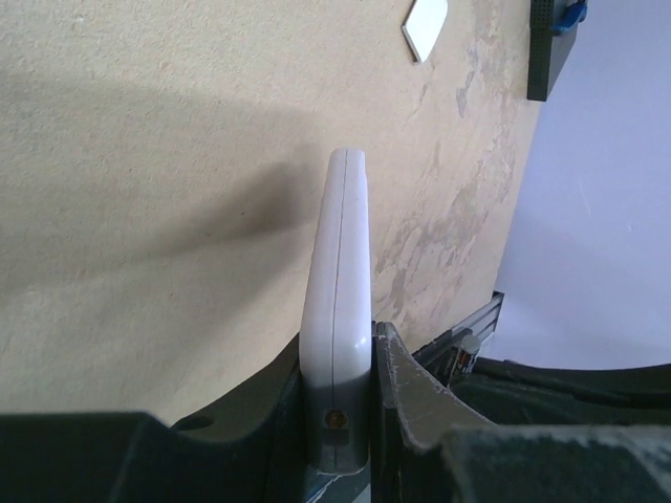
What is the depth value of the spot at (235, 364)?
Approximately 22 centimeters.
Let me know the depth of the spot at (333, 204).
14 centimeters, roughly.
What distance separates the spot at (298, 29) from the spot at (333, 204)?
Somewhere around 10 centimeters.
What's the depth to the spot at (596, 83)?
Maybe 66 centimeters.
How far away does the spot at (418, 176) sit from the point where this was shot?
35 centimeters from the camera.
